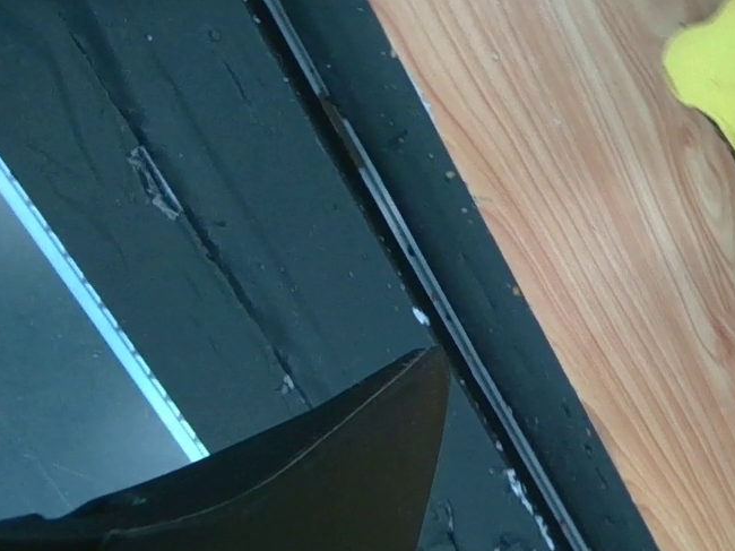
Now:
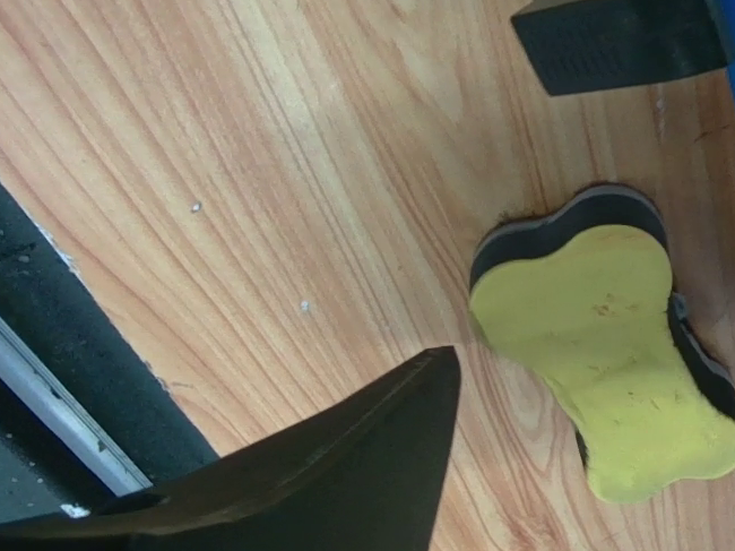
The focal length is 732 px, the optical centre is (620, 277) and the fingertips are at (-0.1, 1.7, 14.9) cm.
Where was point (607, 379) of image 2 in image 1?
out of view
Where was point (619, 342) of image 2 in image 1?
out of view
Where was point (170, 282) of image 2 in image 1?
[480, 115]
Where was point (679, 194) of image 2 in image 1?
out of view
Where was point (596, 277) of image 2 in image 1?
out of view
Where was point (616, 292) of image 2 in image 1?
out of view
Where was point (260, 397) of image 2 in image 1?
[531, 205]
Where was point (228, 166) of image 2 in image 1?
[512, 24]
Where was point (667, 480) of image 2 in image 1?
out of view
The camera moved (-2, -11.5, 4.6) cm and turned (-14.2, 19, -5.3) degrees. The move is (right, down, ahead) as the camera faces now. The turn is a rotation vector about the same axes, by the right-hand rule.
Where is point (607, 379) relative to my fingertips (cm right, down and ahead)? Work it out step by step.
Same point in image 1: out of view, so can't triangulate
Estimated depth ≈ 14.3 cm
Right of the camera = (x - centre x) * depth / focal length = (607 - 620) * 14.3 / 732 = -0.3 cm
Down from the camera = (y - centre y) * depth / focal length = (379 - 277) * 14.3 / 732 = 2.0 cm
Offset = (right, down, depth) - fingertips = (-0.3, 2.0, 14.3) - (-0.1, 1.7, 14.9) = (-0.2, 0.3, -0.6) cm
Between the fingers? yes
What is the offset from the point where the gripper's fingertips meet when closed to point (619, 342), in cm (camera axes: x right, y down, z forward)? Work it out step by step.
Same point in image 1: out of view, so can't triangulate
Estimated depth ≈ 13.7 cm
Right of the camera = (x - centre x) * depth / focal length = (619 - 620) * 13.7 / 732 = 0.0 cm
Down from the camera = (y - centre y) * depth / focal length = (342 - 277) * 13.7 / 732 = 1.2 cm
Offset = (right, down, depth) - fingertips = (0.0, 1.2, 13.7) - (-0.1, 1.7, 14.9) = (0.1, -0.5, -1.2) cm
Between the fingers? maybe
